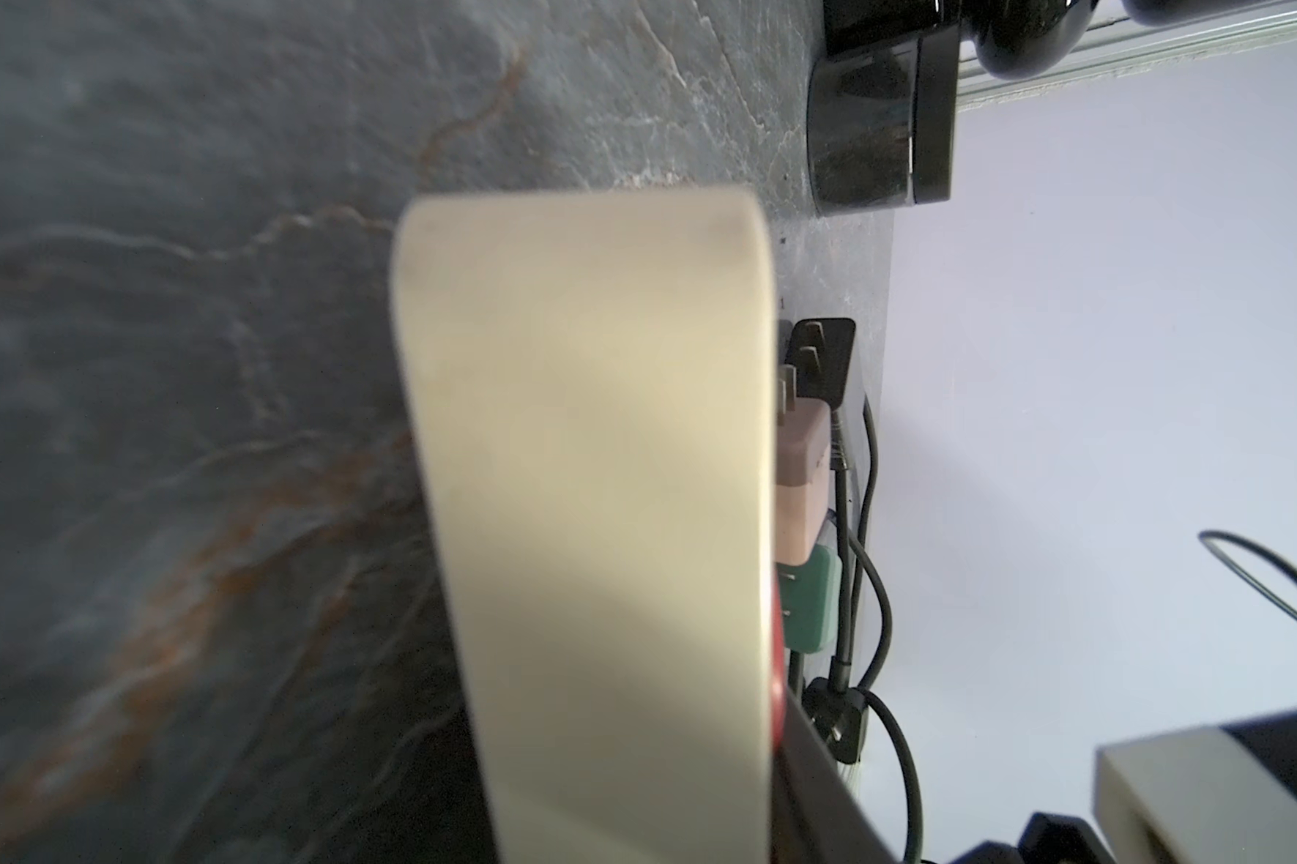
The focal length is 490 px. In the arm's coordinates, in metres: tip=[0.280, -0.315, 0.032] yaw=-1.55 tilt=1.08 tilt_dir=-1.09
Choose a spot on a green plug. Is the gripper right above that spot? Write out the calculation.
Green plug: at (806, 581)
Where the gripper would land: (573, 671)
Offset right in the picture ≈ 0.119 m
Offset up in the picture ≈ -0.016 m (as if seen from straight overhead; perspective puts the point's pixel above the landing spot)
Picture right, in the arm's axes = (cos(yaw), sin(yaw)) = (cos(-1.55), sin(-1.55)) = (0.021, -1.000)
Picture up, in the arm's axes = (-sin(yaw), cos(yaw)) = (1.000, 0.021)
Move = offset right · picture right + offset up · picture up = 0.119 · (0.021, -1.000) + (-0.016) · (1.000, 0.021) = (-0.014, -0.119) m
Target = tip + move = (0.280, -0.315) + (-0.014, -0.119) = (0.266, -0.434) m
Distance to move = √((-0.014)² + (-0.119)²) = 0.120 m
Lined up (within 0.02 m)? 0.120 ≥ 0.02, so no
